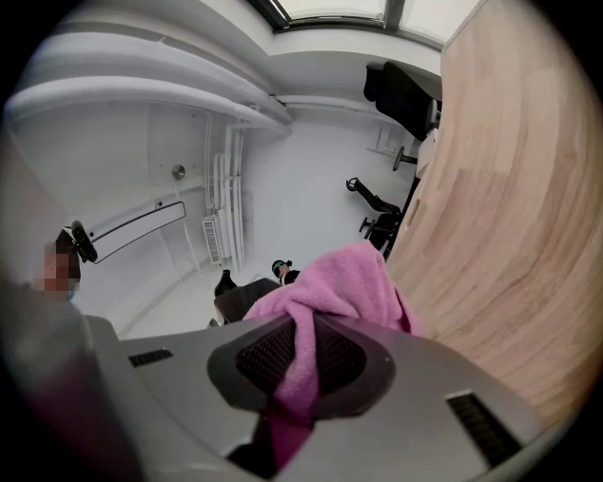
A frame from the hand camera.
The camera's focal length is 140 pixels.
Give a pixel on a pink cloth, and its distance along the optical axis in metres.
column 332, row 301, 0.10 m

